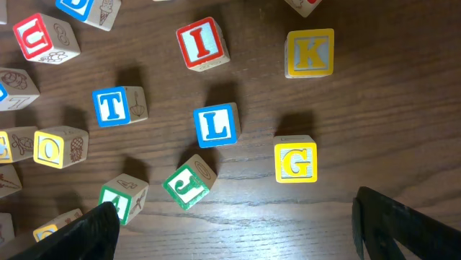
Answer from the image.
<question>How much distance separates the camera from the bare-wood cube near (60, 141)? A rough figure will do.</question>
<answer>roughly 20 cm</answer>
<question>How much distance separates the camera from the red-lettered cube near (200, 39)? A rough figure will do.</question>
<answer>roughly 17 cm</answer>
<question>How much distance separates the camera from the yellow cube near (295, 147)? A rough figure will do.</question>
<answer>roughly 17 cm</answer>
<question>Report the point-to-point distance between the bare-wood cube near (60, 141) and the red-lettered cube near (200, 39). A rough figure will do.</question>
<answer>roughly 15 cm</answer>
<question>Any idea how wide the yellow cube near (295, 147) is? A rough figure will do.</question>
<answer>roughly 3 cm</answer>
